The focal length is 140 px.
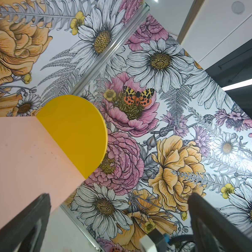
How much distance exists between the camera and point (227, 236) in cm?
6.8

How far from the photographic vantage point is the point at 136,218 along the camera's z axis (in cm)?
77.1

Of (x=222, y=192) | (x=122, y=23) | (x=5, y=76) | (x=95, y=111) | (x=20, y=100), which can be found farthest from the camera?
(x=222, y=192)

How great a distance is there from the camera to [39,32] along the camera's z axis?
1.195 feet

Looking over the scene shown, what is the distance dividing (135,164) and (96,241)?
472 mm

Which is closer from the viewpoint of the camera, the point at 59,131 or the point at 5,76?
the point at 59,131

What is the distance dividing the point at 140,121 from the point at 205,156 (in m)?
0.344

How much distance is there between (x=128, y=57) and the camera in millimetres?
689

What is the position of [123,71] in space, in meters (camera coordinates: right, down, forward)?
(-0.014, -0.254, 0.699)

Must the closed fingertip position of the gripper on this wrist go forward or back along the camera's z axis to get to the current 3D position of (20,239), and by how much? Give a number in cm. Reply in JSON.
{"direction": "back", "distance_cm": 3.0}

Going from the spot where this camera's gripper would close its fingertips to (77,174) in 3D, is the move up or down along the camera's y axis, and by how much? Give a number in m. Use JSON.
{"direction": "down", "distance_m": 0.059}

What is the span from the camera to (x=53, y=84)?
22.48 inches

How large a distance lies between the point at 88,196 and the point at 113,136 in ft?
1.144

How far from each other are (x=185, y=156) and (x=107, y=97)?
18.65 inches

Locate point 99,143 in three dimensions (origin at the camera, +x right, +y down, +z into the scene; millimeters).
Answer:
(-65, 38, 335)

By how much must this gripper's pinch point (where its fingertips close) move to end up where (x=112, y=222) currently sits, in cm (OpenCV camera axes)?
(-7.0, 44.7, 69.3)

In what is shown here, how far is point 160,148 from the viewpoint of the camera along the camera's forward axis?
28.24 inches

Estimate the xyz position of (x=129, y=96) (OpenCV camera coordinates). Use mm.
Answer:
(15, -141, 708)

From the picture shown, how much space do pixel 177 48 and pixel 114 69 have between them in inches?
12.27

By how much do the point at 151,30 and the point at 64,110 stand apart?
0.572 meters

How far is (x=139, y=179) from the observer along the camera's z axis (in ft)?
2.452

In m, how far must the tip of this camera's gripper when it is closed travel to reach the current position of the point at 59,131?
0.303

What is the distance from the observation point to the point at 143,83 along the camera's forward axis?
2.275ft

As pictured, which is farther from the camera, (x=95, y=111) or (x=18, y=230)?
(x=95, y=111)

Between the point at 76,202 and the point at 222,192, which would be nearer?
the point at 222,192

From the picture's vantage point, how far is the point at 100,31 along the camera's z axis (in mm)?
549

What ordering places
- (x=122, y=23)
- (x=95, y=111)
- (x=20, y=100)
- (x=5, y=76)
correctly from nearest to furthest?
(x=95, y=111) → (x=5, y=76) → (x=20, y=100) → (x=122, y=23)
